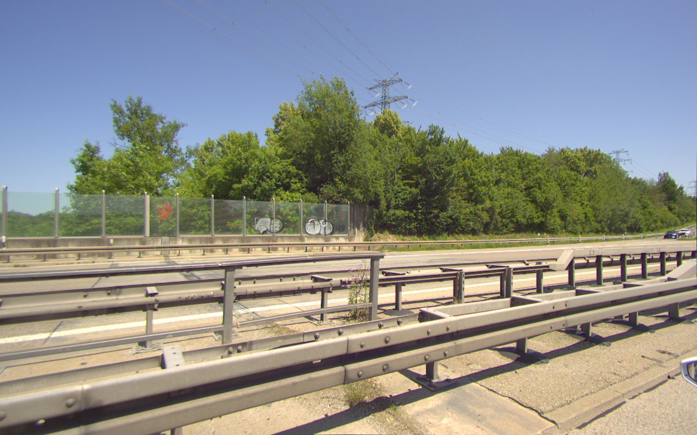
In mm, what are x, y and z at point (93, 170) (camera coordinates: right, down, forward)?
(-18640, -3463, 25801)

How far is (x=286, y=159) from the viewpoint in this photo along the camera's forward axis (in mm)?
29236

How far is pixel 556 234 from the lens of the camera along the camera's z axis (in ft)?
177

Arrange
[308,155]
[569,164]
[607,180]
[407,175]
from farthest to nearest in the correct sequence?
1. [569,164]
2. [607,180]
3. [407,175]
4. [308,155]

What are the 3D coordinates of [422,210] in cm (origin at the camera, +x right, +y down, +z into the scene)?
(708, -93, 3543)

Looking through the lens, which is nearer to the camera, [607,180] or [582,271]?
[582,271]

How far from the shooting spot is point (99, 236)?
19.4m

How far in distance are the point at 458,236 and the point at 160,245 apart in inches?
1136

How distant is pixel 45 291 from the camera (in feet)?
27.5

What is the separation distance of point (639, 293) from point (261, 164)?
25.3 meters

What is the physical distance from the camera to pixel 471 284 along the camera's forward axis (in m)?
8.92

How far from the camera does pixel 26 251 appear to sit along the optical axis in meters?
17.0

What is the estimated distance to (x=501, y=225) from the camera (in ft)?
148

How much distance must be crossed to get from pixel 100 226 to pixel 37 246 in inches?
112

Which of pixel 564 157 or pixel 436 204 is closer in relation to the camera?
pixel 436 204

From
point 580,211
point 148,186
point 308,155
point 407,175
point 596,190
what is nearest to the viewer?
point 148,186

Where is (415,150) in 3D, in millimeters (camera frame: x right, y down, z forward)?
(6719, -7058, 37564)

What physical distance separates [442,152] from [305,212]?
15.4 m

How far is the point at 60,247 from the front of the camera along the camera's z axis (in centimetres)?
1766

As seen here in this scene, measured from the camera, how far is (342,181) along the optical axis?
29328 millimetres

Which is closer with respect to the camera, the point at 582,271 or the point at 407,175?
the point at 582,271

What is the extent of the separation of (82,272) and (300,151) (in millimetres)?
18476

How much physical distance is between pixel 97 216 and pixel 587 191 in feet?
267
